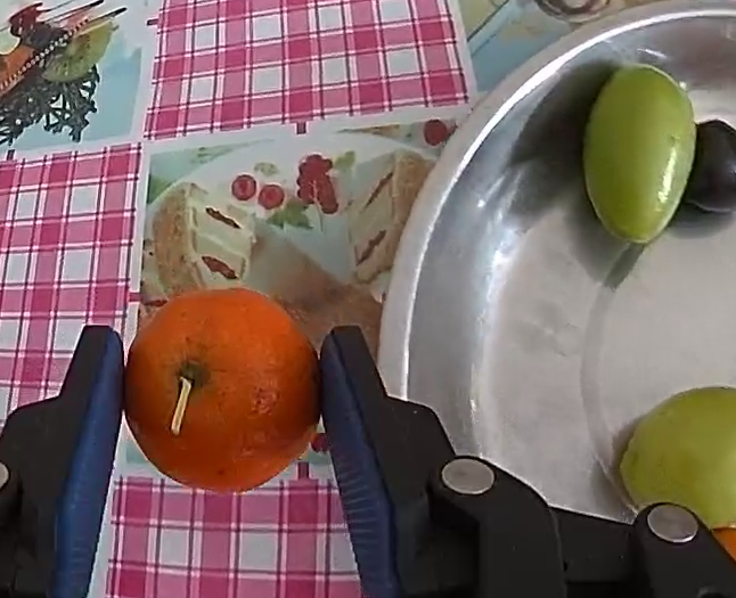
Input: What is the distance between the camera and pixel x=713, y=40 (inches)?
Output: 8.1 in
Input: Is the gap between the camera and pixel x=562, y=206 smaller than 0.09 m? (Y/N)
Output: N
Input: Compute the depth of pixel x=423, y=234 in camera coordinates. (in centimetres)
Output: 19.0 cm
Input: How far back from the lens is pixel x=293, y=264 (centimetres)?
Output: 22.7 cm
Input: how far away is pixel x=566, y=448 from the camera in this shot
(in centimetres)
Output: 19.8 cm
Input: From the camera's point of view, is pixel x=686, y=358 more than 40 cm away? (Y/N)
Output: N
